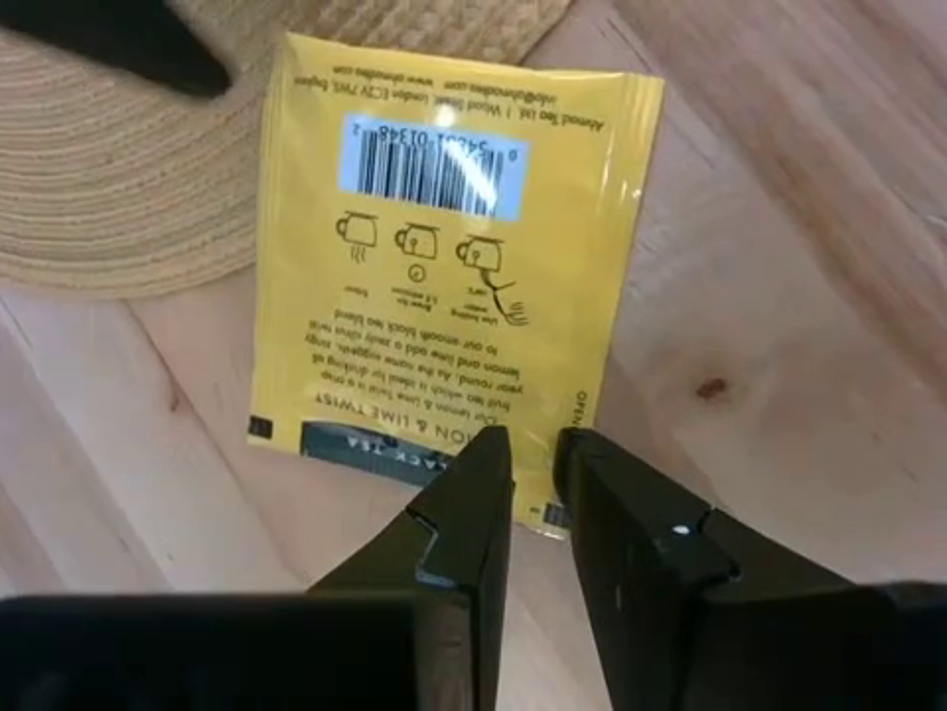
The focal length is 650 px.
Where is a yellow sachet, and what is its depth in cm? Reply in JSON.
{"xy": [456, 168], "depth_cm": 9.1}
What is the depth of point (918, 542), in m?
0.082
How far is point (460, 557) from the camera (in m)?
0.064
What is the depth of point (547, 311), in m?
0.093
